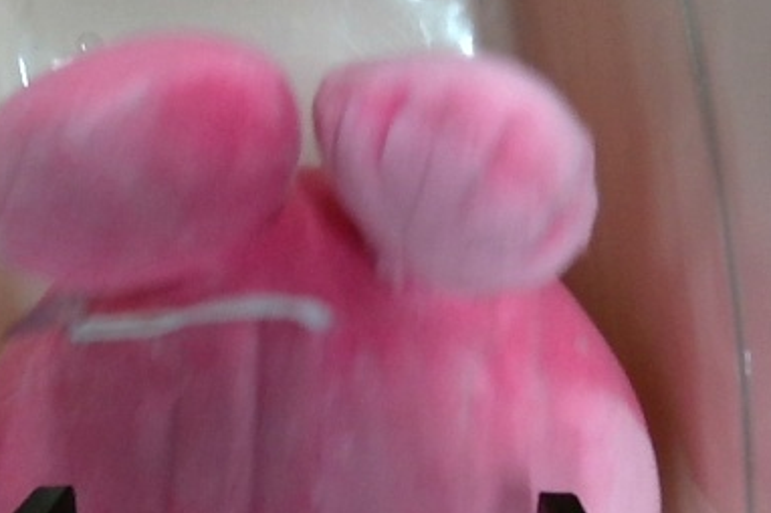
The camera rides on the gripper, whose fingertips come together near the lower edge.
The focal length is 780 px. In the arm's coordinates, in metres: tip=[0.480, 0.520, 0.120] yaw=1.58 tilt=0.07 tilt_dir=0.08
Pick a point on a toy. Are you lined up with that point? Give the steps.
Toy: pixel (309, 384)
Going straight down, the gripper lands at: (315, 509)
Gap right in the image ~ -0.001 m
Gap up in the image ~ 0.024 m
Image right, in the arm's axes = (cos(yaw), sin(yaw)) = (cos(1.58), sin(1.58)) = (-0.009, 1.000)
Image up, in the arm's axes = (-sin(yaw), cos(yaw)) = (-1.000, -0.009)
Move = gap right * image right + gap up * image up = -0.001 * (-0.009, 1.000) + 0.024 * (-1.000, -0.009) = (-0.024, -0.001) m
Goal = tip + move = (0.480, 0.520) + (-0.024, -0.001) = (0.456, 0.519) m
Distance to move = sqrt((-0.024)**2 + (-0.001)**2) = 0.024 m
Lined up (within 0.02 m)? 0.024 >= 0.02, so no
